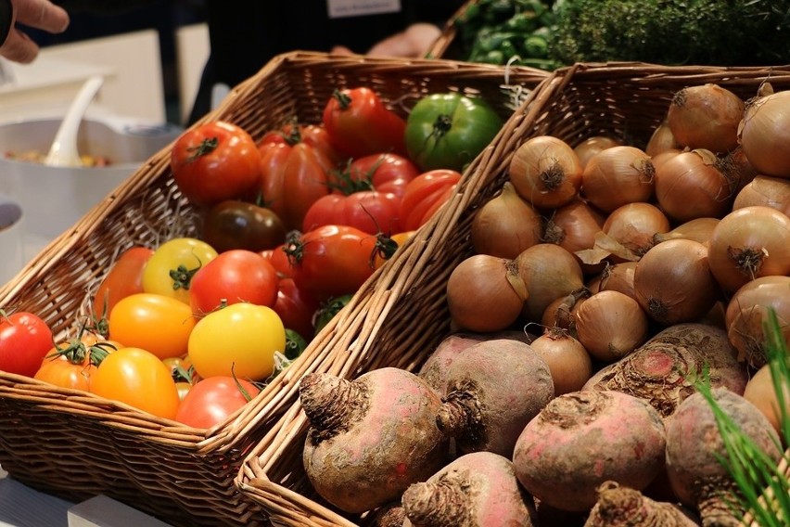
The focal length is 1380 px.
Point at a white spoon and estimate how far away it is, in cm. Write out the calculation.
Location: (72, 126)
Edge pixels: (57, 165), (94, 76)
Size in pixels = sqrt((94 - 57)**2 + (165 - 76)**2) = 96 px
Actual size ~ 9.9 cm
Distance = focal length * actual size / size in pixels = 1380 * 9.9 / 96 = 142.3 cm
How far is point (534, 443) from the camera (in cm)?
77.6
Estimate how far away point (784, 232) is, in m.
0.827
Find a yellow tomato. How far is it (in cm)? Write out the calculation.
Location: (237, 341)
Edge pixels: (189, 353), (285, 331)
Size in pixels = sqrt((285 - 189)**2 + (353 - 331)**2) = 98 px
Actual size ~ 6.9 cm
Distance = focal length * actual size / size in pixels = 1380 * 6.9 / 98 = 97.2 cm
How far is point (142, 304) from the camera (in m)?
1.022
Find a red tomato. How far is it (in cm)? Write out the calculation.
Location: (293, 177)
Edge pixels: (288, 229), (296, 135)
Size in pixels = sqrt((296 - 288)**2 + (229 - 135)**2) = 94 px
Actual size ~ 7.9 cm
Distance = focal length * actual size / size in pixels = 1380 * 7.9 / 94 = 116.0 cm
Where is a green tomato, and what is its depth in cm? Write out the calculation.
Location: (450, 130)
Edge pixels: (406, 145), (498, 114)
Size in pixels = sqrt((498 - 406)**2 + (145 - 114)**2) = 97 px
Actual size ~ 7.9 cm
Distance = focal length * actual size / size in pixels = 1380 * 7.9 / 97 = 112.4 cm
